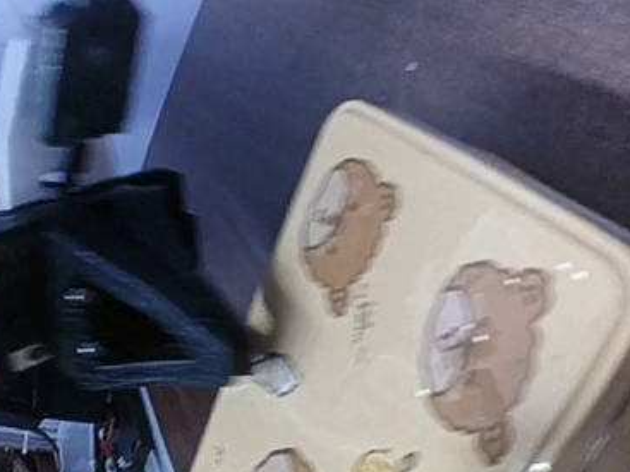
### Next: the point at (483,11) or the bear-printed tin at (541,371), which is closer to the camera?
The bear-printed tin at (541,371)

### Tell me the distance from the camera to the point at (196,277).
7.3 inches

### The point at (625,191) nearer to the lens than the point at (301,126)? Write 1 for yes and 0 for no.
1

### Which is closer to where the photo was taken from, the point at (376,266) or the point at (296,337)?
The point at (376,266)

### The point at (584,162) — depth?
6.1 inches

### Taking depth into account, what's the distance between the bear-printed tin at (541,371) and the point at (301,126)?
8.9 inches

